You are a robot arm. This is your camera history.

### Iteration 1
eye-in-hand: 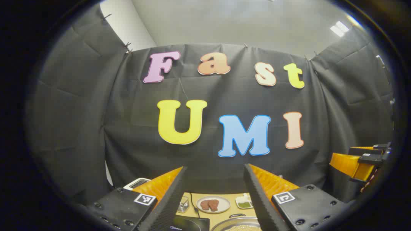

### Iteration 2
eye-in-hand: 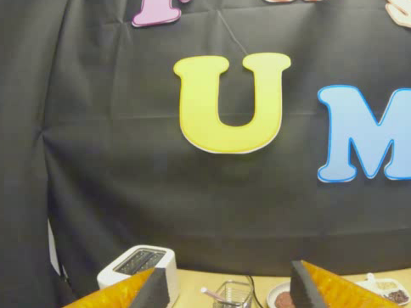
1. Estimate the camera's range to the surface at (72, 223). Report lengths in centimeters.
Around 93.8 cm.
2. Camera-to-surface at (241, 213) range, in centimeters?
Around 84.8 cm.

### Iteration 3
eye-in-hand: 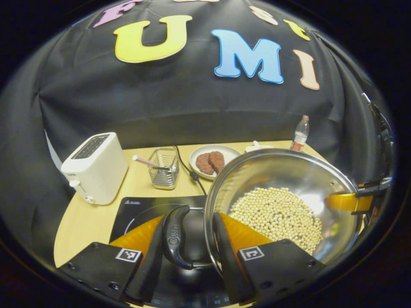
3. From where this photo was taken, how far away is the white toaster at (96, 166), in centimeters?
Around 28.2 cm.
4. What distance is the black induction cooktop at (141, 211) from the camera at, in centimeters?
Around 29.0 cm.
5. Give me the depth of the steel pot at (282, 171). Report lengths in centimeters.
Around 23.9 cm.

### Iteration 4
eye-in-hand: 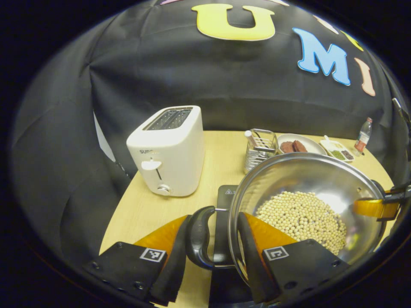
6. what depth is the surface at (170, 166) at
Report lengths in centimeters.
Around 24.7 cm.

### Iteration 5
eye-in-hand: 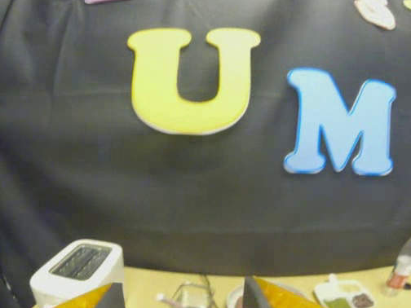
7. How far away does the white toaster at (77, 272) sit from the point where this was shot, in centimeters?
Around 41.5 cm.
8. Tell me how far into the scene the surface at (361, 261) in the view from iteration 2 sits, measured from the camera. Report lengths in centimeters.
Around 76.8 cm.
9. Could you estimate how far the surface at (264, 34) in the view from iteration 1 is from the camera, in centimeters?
Around 167.2 cm.
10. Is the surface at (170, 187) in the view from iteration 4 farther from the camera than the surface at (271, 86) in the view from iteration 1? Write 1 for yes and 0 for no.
0
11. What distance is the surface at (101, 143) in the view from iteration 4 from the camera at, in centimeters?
Around 58.6 cm.
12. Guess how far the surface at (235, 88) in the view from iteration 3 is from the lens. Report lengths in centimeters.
Around 55.7 cm.
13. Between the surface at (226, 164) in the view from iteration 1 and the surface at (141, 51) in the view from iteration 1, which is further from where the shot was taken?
The surface at (141, 51) in the view from iteration 1.
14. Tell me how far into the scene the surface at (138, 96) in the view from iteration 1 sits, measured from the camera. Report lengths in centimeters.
Around 89.6 cm.
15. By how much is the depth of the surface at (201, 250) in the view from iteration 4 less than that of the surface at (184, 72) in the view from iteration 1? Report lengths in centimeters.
85.1 cm.
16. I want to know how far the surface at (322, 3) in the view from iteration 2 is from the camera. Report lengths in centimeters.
Around 73.6 cm.
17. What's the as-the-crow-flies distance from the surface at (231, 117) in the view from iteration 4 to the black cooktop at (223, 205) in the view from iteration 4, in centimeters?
Around 44.3 cm.
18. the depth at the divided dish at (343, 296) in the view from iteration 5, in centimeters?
Around 56.2 cm.
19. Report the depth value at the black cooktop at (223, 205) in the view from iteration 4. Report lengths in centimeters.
Around 24.6 cm.
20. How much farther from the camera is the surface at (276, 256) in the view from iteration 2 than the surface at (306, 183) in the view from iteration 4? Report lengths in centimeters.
63.1 cm.
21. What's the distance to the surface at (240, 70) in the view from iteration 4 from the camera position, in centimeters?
Around 42.5 cm.
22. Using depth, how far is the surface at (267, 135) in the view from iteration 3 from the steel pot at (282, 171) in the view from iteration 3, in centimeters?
Around 56.3 cm.
